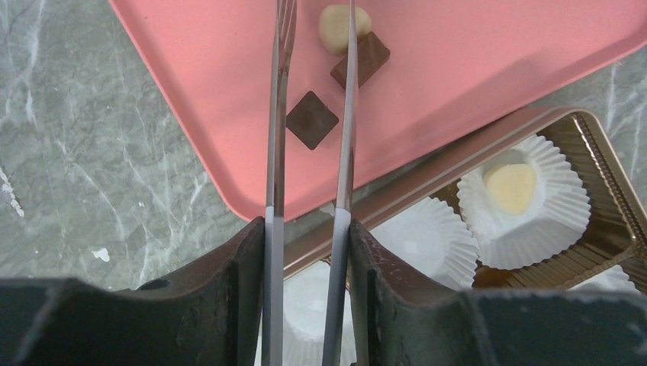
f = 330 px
If the tray seen at (484, 55) must leave the photo by the nearest side, which way does it travel, right or left? Answer: right
If this photo were mirrored left to right, would the part of the brown box seen at (612, 244) end up on the right half? Answer: no
If someone accidentally deleted half the image and the part of the brown box seen at (612, 244) vanished, which half went, right or left? Answer: right
